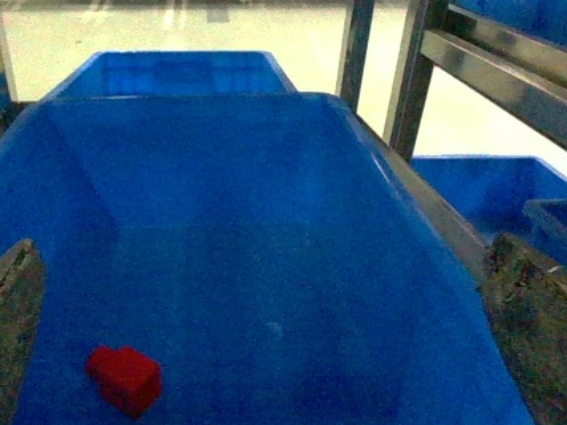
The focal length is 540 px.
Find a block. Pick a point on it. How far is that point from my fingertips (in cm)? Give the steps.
Where the fingertips would meet: at (262, 259), depth ≈ 10.1 cm
Block: at (124, 379), depth ≈ 40.4 cm
Forward = object depth − fingertip depth = 40.4 − 10.1 = 30.3 cm
Right of the fingertips ≈ -7.8 cm
Down from the fingertips ≈ 15.9 cm
Total distance = √(forward² + right² + down²) = √(30.3² + (-7.8)² + 15.9²) = 35.1 cm
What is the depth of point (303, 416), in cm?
41.5
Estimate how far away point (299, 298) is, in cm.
53.3
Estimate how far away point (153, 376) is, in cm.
41.2
